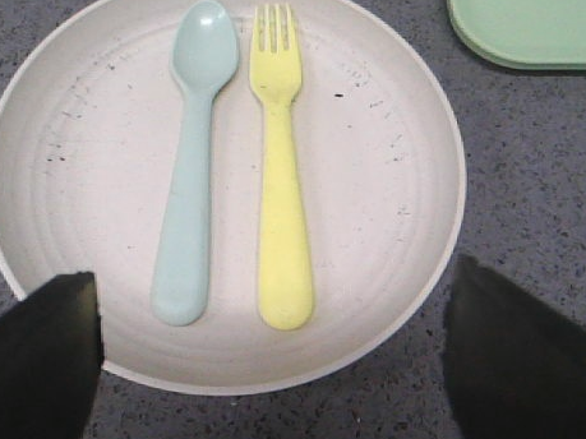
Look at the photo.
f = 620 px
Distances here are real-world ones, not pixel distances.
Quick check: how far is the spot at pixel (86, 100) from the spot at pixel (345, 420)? 0.179m
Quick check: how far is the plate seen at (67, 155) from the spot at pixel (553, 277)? 0.218m
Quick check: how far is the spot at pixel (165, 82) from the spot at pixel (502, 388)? 0.242m
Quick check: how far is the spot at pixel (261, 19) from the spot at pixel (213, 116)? 0.057m
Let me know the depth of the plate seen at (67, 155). 0.275m
